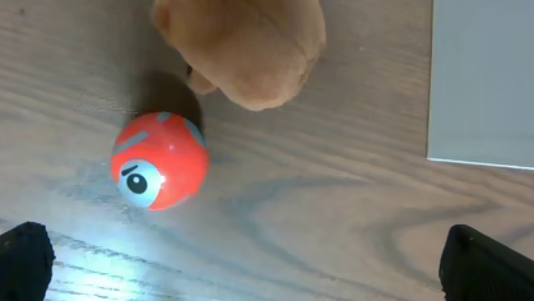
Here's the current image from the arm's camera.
Q1. A stop to keep the eye from being dragged toward the gripper should go on which side of the eye, right or left, in the camera's view?
A1. Right

Q2. Which of the gripper's sides, left or right, faces the eye from the wrist camera's view?
A2. Left

